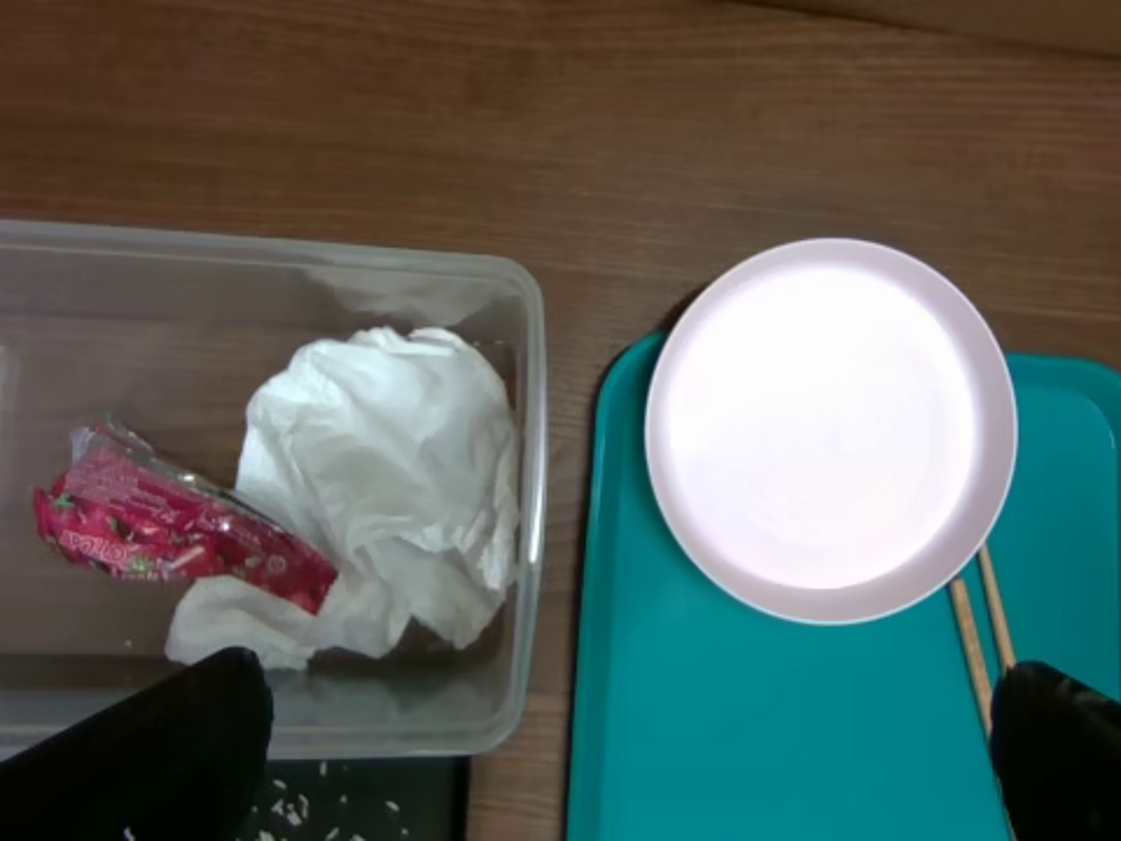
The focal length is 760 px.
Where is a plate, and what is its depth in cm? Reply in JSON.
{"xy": [832, 433], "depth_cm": 39.0}
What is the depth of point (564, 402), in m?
0.39
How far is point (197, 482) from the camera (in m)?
0.34
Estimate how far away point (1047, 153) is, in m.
0.45
